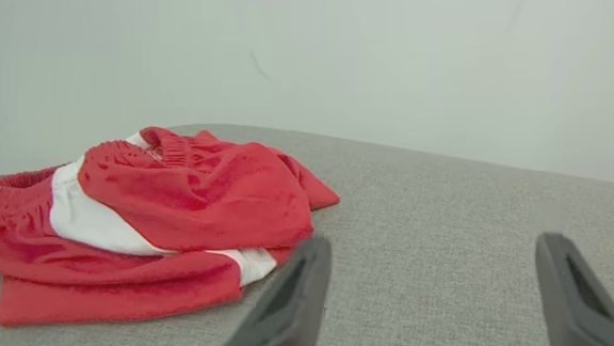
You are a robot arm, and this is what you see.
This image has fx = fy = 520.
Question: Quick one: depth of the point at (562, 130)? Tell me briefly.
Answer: 57.7 cm.

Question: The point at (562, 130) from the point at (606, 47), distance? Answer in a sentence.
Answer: That's roughly 10.5 cm.

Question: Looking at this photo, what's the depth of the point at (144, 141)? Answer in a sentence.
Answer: I'd estimate 39.9 cm.

